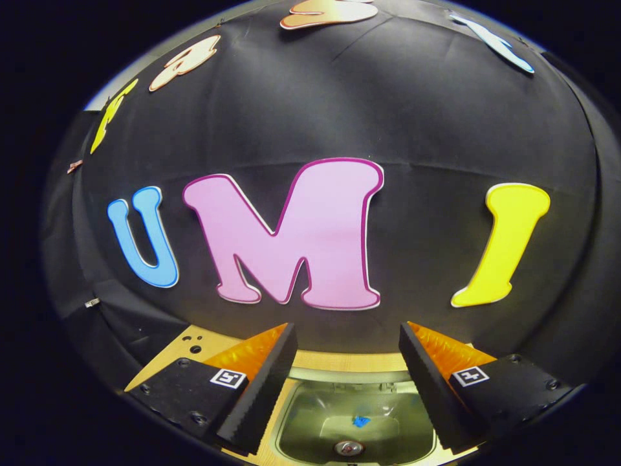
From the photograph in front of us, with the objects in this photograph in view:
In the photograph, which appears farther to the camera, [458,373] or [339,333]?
[339,333]

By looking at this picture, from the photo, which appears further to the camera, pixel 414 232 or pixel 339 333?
pixel 339 333

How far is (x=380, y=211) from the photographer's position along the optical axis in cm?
27.9

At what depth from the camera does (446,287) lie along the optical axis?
1.016ft

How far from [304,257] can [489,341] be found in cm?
60.3

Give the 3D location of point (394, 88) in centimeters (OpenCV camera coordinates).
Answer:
(10.1, -22.6, 20.1)

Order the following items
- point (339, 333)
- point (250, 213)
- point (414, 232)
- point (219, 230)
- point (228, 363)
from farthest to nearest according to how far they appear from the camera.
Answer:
point (339, 333), point (219, 230), point (250, 213), point (414, 232), point (228, 363)

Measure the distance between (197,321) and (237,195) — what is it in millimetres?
597

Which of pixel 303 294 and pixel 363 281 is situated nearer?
pixel 363 281

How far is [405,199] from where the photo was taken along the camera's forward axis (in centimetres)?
26.3

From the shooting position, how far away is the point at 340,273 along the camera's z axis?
336mm

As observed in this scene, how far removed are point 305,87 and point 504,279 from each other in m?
0.523

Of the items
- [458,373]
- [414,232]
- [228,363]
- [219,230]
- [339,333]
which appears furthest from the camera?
[339,333]

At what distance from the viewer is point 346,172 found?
0.868ft

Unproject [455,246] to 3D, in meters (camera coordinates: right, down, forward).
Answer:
(0.226, 0.023, 0.272)

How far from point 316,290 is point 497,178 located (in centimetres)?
37.5

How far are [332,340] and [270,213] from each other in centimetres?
38.0

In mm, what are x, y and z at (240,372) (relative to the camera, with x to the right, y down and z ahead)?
(-38, 74, 75)

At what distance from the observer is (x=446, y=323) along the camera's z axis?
0.351 m

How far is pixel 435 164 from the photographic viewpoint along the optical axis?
0.760 ft

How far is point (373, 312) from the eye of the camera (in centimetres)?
36.9

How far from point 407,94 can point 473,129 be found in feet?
0.359

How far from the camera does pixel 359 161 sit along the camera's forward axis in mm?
255
